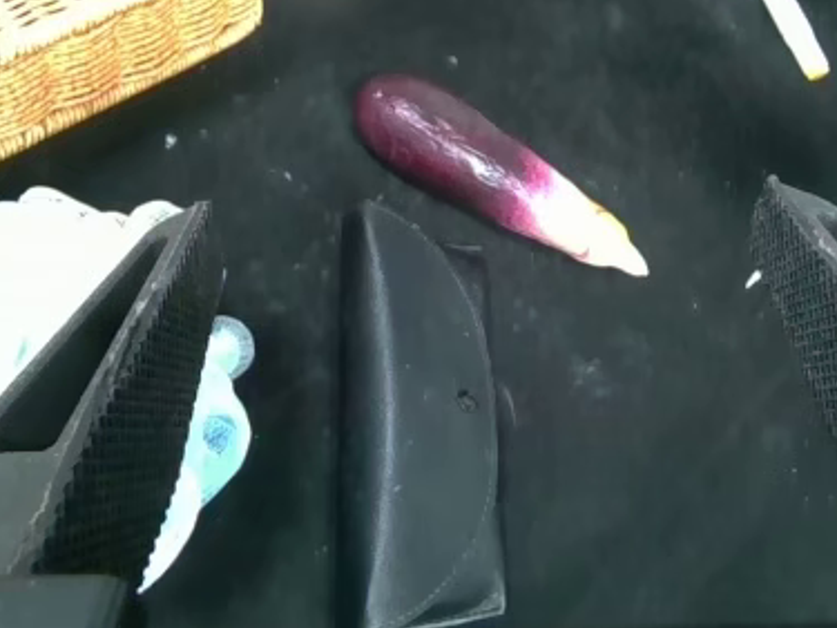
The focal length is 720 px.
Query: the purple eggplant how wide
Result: Best guess: 0.039 meters.
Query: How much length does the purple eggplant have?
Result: My estimate is 0.152 meters.
